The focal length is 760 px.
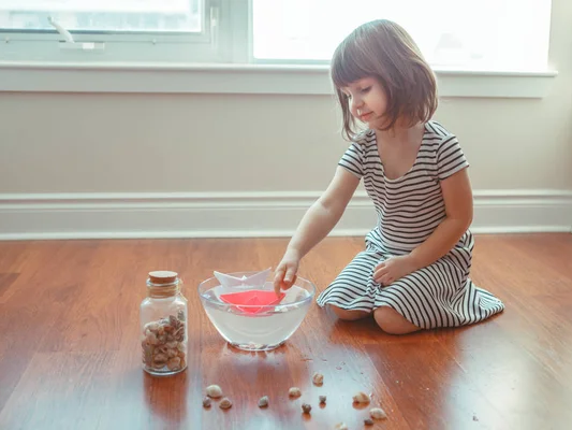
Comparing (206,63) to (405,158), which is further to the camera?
(206,63)

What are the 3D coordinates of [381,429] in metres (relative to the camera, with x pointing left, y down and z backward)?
(-0.13, 0.30, -1.07)

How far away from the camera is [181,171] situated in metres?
2.22

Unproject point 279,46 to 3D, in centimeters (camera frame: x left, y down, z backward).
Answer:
(2, -50, -226)

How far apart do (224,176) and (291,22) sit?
0.50 metres

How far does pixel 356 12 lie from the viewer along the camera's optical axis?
2263mm

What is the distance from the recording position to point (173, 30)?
2229 millimetres

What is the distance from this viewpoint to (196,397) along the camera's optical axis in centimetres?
117

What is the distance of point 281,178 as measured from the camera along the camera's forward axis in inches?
88.9

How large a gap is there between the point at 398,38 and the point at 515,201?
107 cm

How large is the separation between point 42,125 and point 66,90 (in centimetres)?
12

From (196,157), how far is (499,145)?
0.91 meters

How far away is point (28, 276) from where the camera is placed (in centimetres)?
181

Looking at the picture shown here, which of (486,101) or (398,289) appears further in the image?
(486,101)

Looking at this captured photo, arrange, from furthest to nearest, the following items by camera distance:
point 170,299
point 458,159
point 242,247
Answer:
point 242,247 → point 458,159 → point 170,299

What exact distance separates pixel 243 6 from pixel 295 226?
2.15 feet

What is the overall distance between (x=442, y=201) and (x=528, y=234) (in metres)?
0.90

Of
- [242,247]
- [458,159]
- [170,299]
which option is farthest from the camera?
[242,247]

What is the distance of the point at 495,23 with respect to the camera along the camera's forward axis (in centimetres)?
233

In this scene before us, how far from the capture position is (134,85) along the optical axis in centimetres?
215

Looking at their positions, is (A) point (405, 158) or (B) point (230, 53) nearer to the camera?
(A) point (405, 158)

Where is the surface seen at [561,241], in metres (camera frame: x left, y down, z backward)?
(-0.81, 0.08, -2.23)

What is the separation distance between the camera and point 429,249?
4.90 ft
